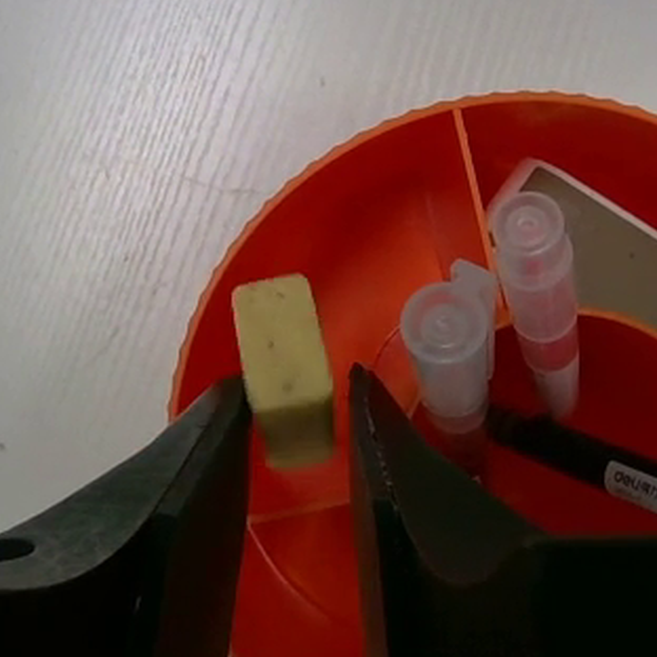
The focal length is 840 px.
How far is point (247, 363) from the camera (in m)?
0.13
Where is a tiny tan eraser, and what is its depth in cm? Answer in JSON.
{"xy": [285, 361], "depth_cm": 13.2}
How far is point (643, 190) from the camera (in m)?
0.19
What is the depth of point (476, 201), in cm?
16.8
